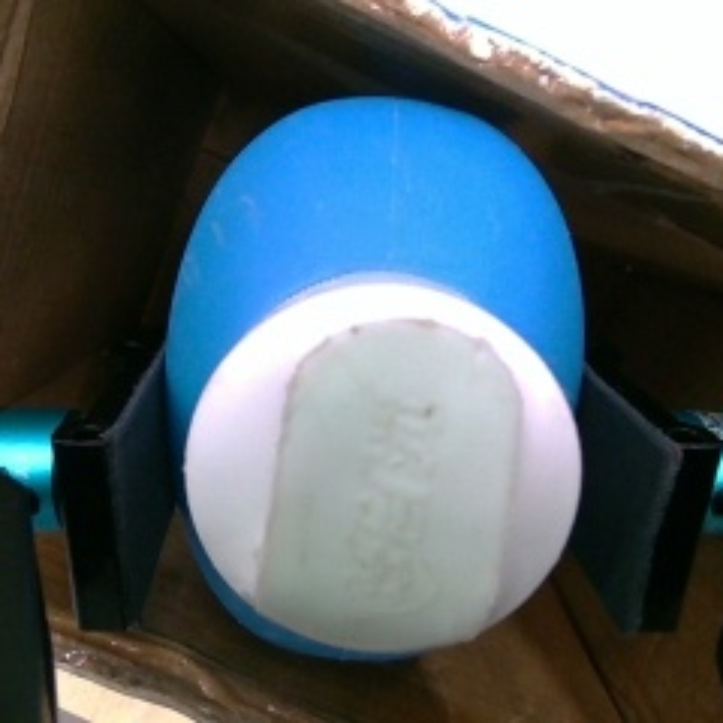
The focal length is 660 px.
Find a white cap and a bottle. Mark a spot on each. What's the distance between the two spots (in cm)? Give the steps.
White cap: pixel (384, 468), depth ~ 6.7 cm
Bottle: pixel (375, 338), depth ~ 6.4 cm
Difference in the image plane ~ 1.3 cm
Depth difference = 6.7 - 6.4 = 0.3 cm
Distance = sqrt(difference in the image plane**2 + depth difference**2) = sqrt(1.3**2 + 0.3**2) = 1.3 cm
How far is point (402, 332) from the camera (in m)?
0.064
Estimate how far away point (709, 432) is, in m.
0.075
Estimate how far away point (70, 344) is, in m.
0.171
